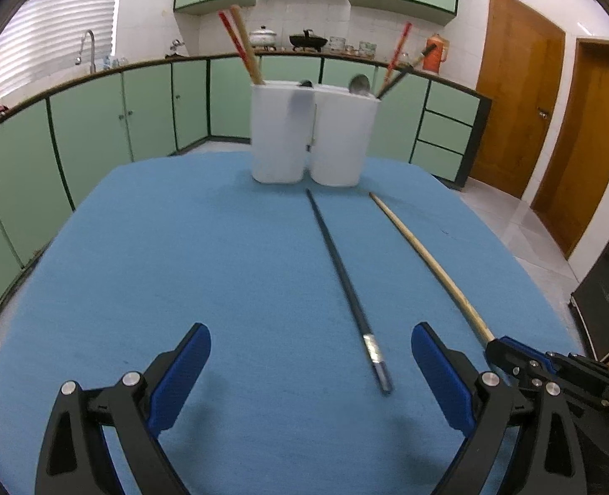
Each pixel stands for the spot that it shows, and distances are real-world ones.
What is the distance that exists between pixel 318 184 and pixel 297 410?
0.876ft

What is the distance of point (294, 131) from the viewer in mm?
272

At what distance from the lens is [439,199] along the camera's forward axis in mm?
343

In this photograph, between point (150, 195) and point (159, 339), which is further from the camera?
point (150, 195)

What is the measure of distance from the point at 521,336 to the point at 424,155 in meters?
1.790

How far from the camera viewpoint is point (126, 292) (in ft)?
0.547

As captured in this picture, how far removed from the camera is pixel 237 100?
1.774 metres

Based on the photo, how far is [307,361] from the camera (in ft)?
0.475

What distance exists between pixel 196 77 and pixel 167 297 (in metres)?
2.091

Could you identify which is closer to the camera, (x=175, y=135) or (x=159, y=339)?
(x=159, y=339)

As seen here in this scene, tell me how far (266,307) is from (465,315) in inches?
6.36

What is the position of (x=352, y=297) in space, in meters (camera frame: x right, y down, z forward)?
(0.035, 0.036, 0.183)

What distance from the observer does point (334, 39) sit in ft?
4.539

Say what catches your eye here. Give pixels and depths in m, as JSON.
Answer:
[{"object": "wooden chopstick", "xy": [430, 263], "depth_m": 0.220}, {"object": "blue cloth", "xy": [206, 254], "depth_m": 0.209}, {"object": "black chopstick", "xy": [347, 287], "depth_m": 0.191}]

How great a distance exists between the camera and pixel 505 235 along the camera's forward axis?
1315 mm

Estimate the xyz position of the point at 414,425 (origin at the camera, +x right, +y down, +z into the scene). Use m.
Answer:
(0.064, 0.103, 0.112)

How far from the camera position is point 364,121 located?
26.6 centimetres

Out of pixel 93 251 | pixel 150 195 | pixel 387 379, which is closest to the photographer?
pixel 387 379
